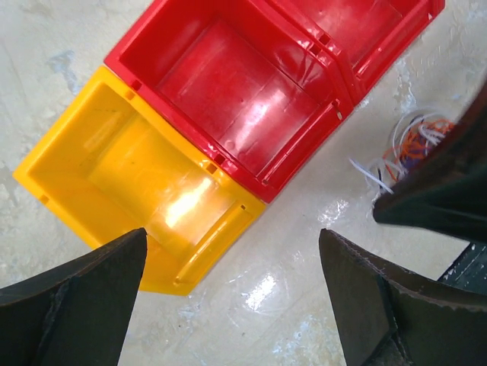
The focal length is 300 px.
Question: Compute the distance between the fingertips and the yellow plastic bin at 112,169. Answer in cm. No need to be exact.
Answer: 22

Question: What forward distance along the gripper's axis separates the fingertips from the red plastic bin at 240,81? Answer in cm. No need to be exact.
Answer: 20

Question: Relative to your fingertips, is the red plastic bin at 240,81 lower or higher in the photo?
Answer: Higher.

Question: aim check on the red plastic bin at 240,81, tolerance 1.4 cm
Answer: No.

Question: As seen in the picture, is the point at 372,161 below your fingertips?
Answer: No.

